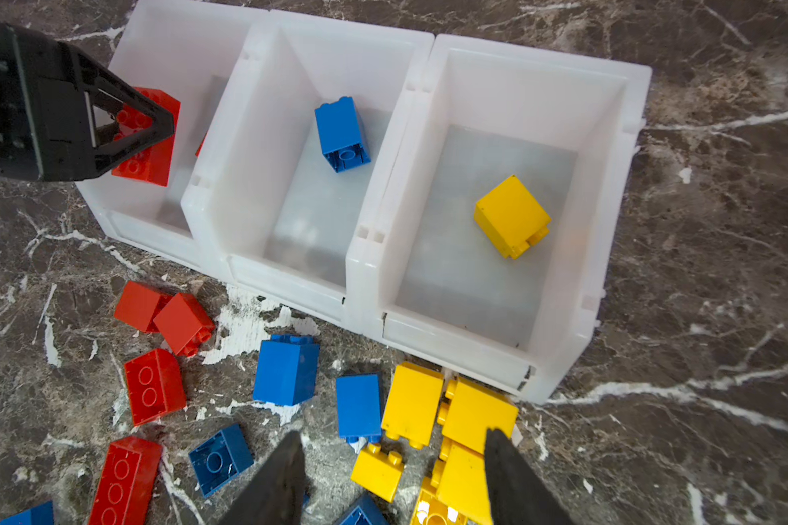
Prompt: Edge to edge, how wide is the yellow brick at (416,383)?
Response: 3.2 centimetres

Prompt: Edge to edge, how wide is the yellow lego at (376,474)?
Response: 3.1 centimetres

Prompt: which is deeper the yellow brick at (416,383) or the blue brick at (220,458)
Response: the blue brick

